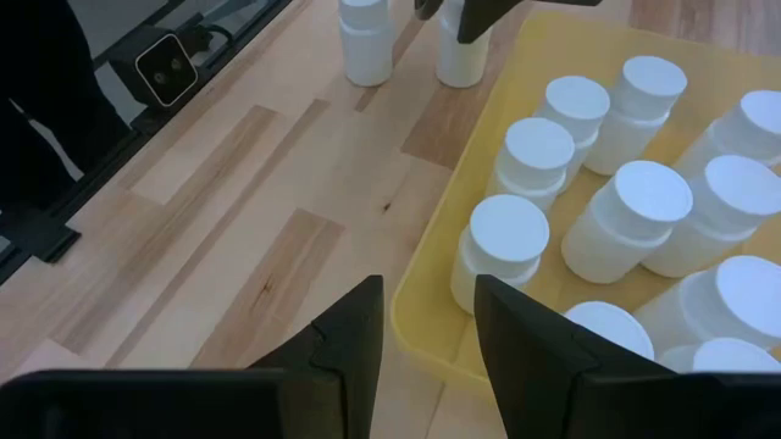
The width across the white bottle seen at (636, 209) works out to 0.039 m.
